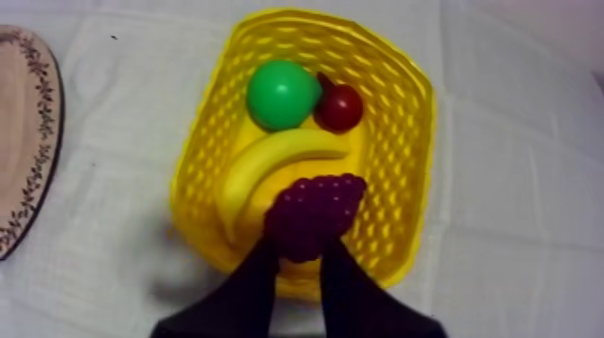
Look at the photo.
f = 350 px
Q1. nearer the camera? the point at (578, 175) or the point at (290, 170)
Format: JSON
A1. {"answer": "point at (290, 170)"}

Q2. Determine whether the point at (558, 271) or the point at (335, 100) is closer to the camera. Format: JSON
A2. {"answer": "point at (335, 100)"}

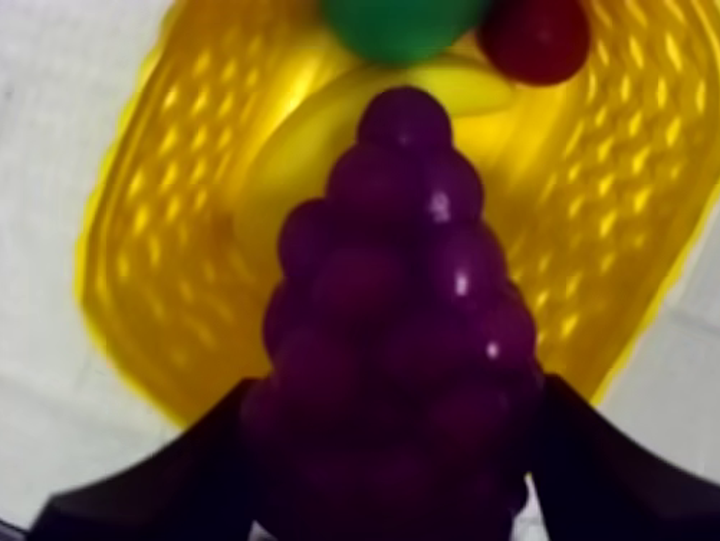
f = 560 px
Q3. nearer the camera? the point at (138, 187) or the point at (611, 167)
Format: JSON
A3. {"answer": "point at (138, 187)"}

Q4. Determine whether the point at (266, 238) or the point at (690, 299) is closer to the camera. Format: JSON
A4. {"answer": "point at (266, 238)"}

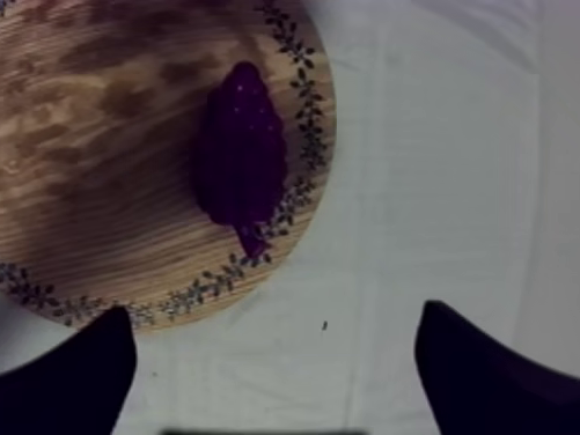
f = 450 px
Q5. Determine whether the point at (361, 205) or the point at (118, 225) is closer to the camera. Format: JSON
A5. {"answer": "point at (118, 225)"}

